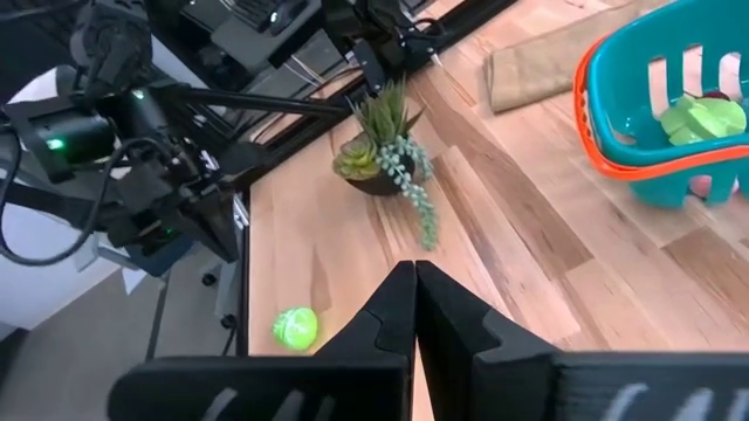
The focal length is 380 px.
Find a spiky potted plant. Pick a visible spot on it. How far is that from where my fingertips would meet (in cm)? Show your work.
Where the fingertips would meet: pixel (419, 276), depth ≈ 10.9 cm
Spiky potted plant: pixel (378, 161), depth ≈ 46.4 cm
Ahead = object depth - fingertip depth = 46.4 - 10.9 = 35.5 cm
Right of the fingertips ≈ -1.6 cm
Down from the fingertips ≈ -7.9 cm
Total distance = √(ahead² + right² + down²) = √(35.5² + (-1.6)² + (-7.9)²) = 36.4 cm
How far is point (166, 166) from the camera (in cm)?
33.5
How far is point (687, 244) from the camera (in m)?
0.303
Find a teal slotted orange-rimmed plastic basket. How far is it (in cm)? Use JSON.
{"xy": [659, 165], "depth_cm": 25.5}
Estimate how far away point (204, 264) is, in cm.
236.8
